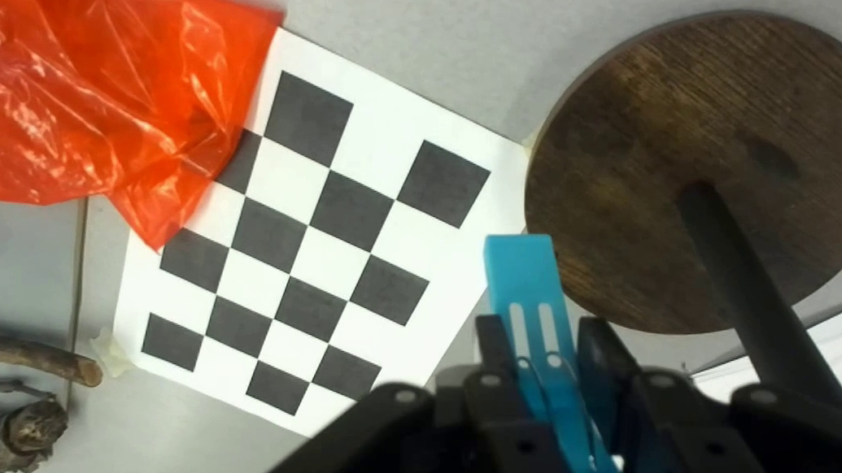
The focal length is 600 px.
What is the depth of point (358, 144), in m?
0.321
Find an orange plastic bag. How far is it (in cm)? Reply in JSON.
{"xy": [68, 90], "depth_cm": 30.8}
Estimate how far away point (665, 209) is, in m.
0.300
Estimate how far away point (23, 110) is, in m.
0.318
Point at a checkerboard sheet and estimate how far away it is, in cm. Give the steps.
Location: (361, 214)
Opposite edges: (206, 195), (464, 322)
Apparent span = √((464 − 206)² + (322 − 195)²) = 288 px
Real span ≈ 17.4 cm
Distance from the camera = focal length × real span / apparent span = 600 × 17.4 / 288 = 36.2 cm
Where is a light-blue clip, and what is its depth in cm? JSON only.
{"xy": [524, 270], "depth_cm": 18.9}
